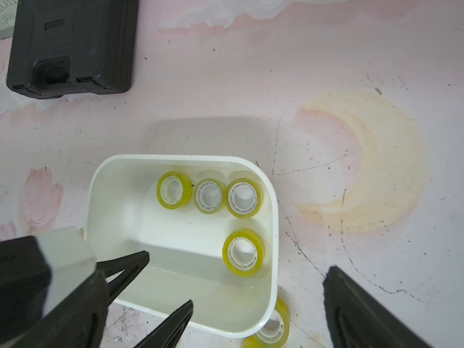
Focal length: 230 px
Q: From the tips of the fingers, how far forward along the approach axis is the lowest tape roll @ <242, 253> in millimetres? A rough figure will do.
A: ~143 mm
Q: left/right distance from the fingertips to the lowest tape roll @ <242, 253>
Give it in millimetres. A rough figure will do.
A: 36 mm to the right
